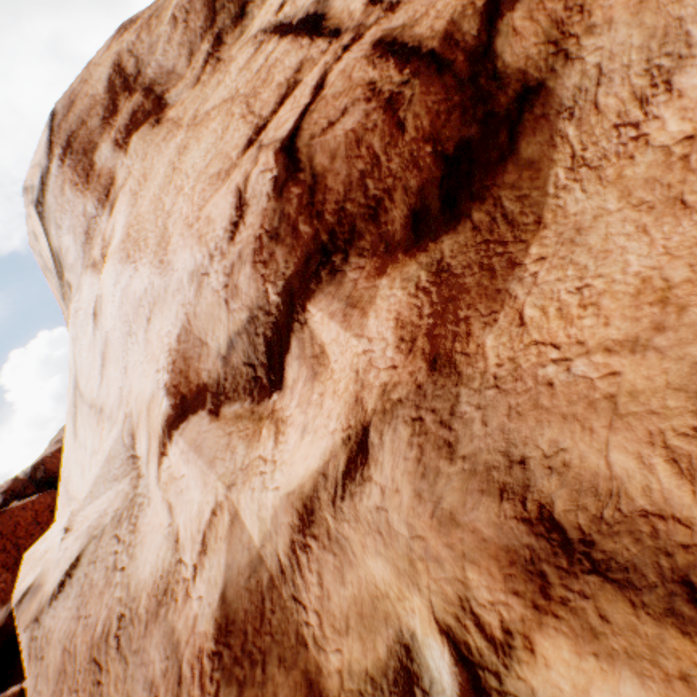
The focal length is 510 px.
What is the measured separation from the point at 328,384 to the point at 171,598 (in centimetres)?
182

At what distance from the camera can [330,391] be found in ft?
9.68

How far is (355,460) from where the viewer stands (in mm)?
2475

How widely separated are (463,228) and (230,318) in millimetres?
1856

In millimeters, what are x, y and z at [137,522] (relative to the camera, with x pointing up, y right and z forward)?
(-1361, -1619, 4248)

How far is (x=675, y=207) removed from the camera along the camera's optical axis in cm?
220

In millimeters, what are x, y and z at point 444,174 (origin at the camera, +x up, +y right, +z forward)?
(1063, 593, 3081)

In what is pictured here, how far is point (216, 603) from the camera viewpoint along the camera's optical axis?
10.2 ft

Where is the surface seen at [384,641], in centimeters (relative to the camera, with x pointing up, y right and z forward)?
(-135, 18, 237)

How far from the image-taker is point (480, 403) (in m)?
2.18

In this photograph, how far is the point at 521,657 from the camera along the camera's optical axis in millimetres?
1844

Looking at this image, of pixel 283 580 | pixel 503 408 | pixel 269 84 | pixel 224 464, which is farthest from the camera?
pixel 269 84

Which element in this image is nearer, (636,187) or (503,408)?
(503,408)

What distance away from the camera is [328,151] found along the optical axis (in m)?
3.50

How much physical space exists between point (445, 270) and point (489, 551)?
1.54 metres

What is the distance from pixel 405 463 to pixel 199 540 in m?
1.83

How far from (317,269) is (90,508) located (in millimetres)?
3442

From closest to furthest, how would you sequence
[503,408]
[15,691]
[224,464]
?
1. [503,408]
2. [224,464]
3. [15,691]

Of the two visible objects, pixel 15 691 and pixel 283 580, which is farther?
pixel 15 691

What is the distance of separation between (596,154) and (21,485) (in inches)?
683

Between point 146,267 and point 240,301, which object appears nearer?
point 240,301

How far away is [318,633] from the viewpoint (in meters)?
2.71

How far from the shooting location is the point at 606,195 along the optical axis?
253 centimetres
